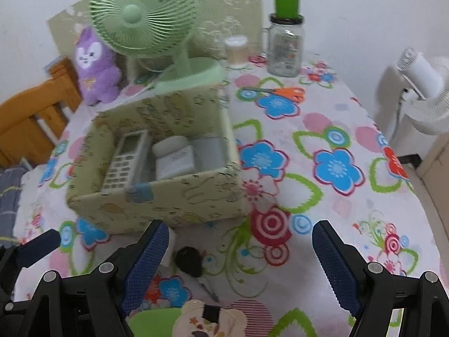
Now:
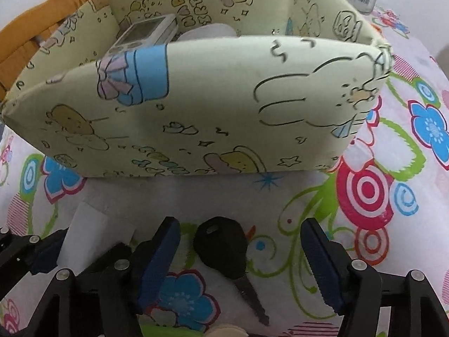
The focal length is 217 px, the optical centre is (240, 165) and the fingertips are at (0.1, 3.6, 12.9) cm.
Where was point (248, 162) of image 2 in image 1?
[195, 218]
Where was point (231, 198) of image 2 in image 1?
[192, 236]
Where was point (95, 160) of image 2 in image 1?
[120, 224]
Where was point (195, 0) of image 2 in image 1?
[158, 118]
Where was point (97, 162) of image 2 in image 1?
[121, 225]
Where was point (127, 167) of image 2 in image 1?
[137, 226]
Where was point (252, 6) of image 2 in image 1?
[193, 117]
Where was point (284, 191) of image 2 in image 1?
[220, 230]
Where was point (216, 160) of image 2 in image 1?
[180, 219]
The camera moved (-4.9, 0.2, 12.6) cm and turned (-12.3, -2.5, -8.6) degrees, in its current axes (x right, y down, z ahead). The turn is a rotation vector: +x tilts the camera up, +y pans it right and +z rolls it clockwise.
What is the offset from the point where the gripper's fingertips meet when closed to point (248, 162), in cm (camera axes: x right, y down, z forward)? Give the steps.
In image 1: (195, 218)
Lens distortion: small
Corrected for the turn = (195, 218) rotated by (12.3, 2.5, 8.6) degrees = (202, 164)
Disparity in x = 202 - 248 = -46 px
Pixels from centre = 202 - 240 = -38 px
Depth = (focal length * move right - pixels from centre * move ahead) / disparity = (217 * (-4.9) - (-38) * 12.6) / (-46) = (-1063.3 - (-478.8)) / (-46) = -584.5 / (-46) = 12.7 cm
Right of the camera = (x - centre x) * depth / focal length = (248 - 240) * 12.7 / 217 = 0.5 cm
Down from the camera = (y - centre y) * depth / focal length = (162 - 165) * 12.7 / 217 = -0.2 cm
Offset = (right, down, depth) - fingertips = (0.5, -0.2, 12.7) - (0.1, 3.6, 12.9) = (0.4, -3.8, -0.2) cm
Is that point where the fingertips would close? no
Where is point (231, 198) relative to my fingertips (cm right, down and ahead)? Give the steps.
In image 1: (192, 236)
Lens distortion: too large to triangulate
Depth by eye: about 13.8 cm
Right of the camera = (x - centre x) * depth / focal length = (231 - 240) * 13.8 / 217 = -0.6 cm
Down from the camera = (y - centre y) * depth / focal length = (198 - 165) * 13.8 / 217 = 2.1 cm
Offset = (right, down, depth) - fingertips = (-0.6, 2.1, 13.8) - (0.1, 3.6, 12.9) = (-0.7, -1.5, 0.9) cm
Is that point where the fingertips would close? maybe
